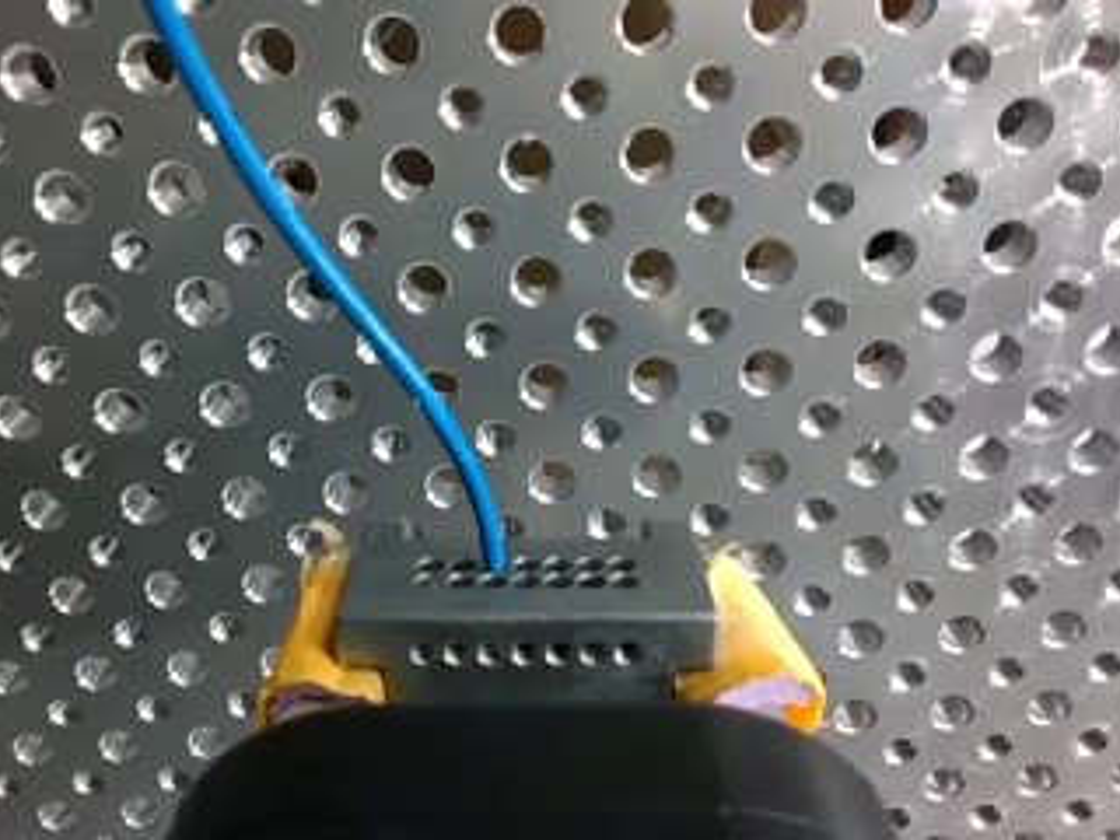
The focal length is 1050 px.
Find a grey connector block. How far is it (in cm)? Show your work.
Position in the image: (579, 628)
Edge pixels: (340, 619), (711, 610)
Apparent span = √((711 − 340)² + (619 − 610)²) = 371 px
True span ≈ 4.3 cm
Distance = focal length × true span ÷ apparent span = 1050 × 4.3 ÷ 371 = 12.2 cm
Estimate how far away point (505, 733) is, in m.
0.090
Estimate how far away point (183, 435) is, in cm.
20.1
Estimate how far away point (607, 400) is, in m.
0.195
